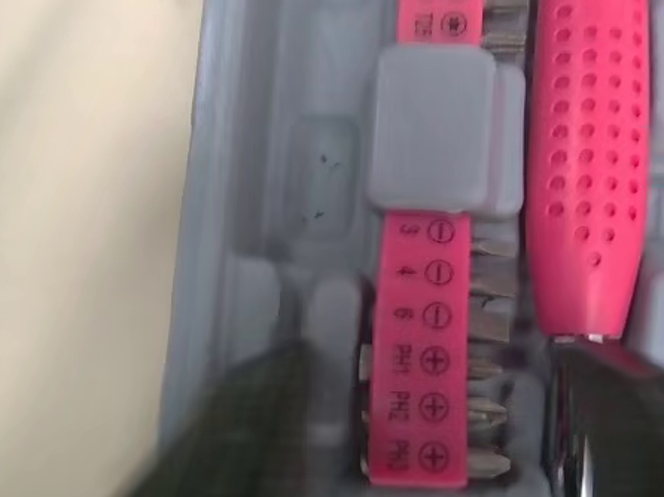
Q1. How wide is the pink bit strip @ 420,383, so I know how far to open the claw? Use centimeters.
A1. 1.6

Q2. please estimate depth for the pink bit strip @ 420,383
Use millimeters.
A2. 98

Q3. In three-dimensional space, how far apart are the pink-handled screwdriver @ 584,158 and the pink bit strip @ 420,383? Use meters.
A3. 0.048

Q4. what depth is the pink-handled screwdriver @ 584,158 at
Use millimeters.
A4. 101

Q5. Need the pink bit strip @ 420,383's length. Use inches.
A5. 1.8

